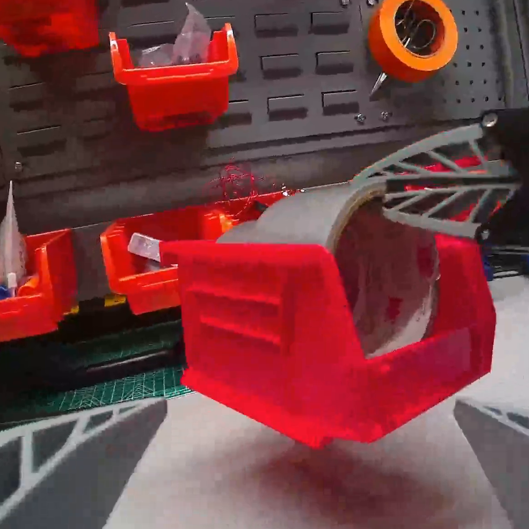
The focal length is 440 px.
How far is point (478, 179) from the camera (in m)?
0.167
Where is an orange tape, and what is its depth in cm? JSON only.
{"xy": [404, 65], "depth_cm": 53.3}
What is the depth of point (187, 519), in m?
0.241
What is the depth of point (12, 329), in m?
0.339
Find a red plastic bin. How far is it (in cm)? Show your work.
Position in the image: (270, 338)
Endpoints: (328, 251), (332, 439)
Size in the image = √((332 - 328)² + (439 - 251)²) = 188 px
Real size ≈ 6.7 cm
Distance = focal length × real size / size in the image = 440 × 6.7 / 188 = 15.7 cm
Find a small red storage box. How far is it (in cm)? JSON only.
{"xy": [36, 313], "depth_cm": 33.8}
